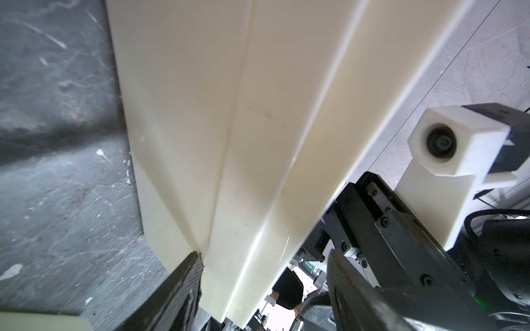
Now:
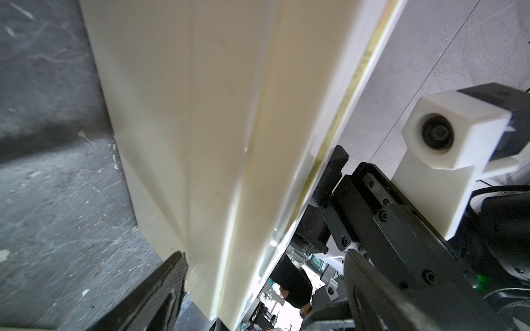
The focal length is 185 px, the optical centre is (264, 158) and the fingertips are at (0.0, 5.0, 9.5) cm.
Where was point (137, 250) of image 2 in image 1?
[141, 258]
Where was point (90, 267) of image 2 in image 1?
[96, 276]
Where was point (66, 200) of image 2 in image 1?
[79, 214]
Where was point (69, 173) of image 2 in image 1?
[85, 190]
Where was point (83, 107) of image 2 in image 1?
[103, 128]
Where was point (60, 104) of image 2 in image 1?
[83, 126]
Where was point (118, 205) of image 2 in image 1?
[126, 217]
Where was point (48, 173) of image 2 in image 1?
[66, 191]
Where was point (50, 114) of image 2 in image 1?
[72, 135]
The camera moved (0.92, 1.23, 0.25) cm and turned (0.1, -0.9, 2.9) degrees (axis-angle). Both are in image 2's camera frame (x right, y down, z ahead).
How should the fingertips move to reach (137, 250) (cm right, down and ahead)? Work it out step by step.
Same point in image 1: (141, 258)
Lens distortion: small
Corrected for the turn = (141, 258) rotated by (-0.1, 0.9, -2.9) degrees = (150, 263)
Parallax in x = 150 - 137 = 13 px
Pixels from centre = 150 - 264 = -114 px
Depth = (focal length * move right - pixels from centre * move ahead) / parallax = (185 * 0.92 - (-114) * 0.25) / 13 = (170.2 - (-28.5)) / 13 = 198.7 / 13 = 15.3 cm
Right of the camera ≈ -10.5 cm
Down from the camera ≈ 7.1 cm
Offset = (right, down, depth) - fingertips = (-10.5, 7.1, 15.3) - (0.0, 5.0, 9.5) = (-10.5, 2.1, 5.8) cm
Between the fingers? no
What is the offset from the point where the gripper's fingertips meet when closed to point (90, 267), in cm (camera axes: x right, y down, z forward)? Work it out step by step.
Same point in image 1: (96, 276)
Lens distortion: small
Corrected for the turn = (96, 276) rotated by (-0.1, 0.9, -2.9) degrees = (107, 283)
Parallax in x = 107 - 90 = 17 px
Pixels from centre = 107 - 264 = -157 px
Depth = (focal length * move right - pixels from centre * move ahead) / parallax = (185 * 0.92 - (-157) * 0.25) / 17 = (170.2 - (-39.25)) / 17 = 209.45 / 17 = 12.3 cm
Right of the camera ≈ -11.6 cm
Down from the camera ≈ 6.8 cm
Offset = (right, down, depth) - fingertips = (-11.6, 6.8, 12.3) - (0.0, 5.0, 9.5) = (-11.6, 1.8, 2.8) cm
Between the fingers? no
